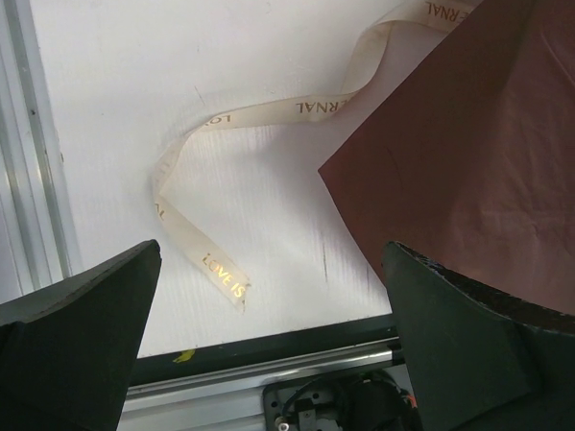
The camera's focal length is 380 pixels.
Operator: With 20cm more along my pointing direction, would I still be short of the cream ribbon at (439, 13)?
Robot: yes
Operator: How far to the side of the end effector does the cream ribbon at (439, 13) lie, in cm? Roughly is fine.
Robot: right by 14
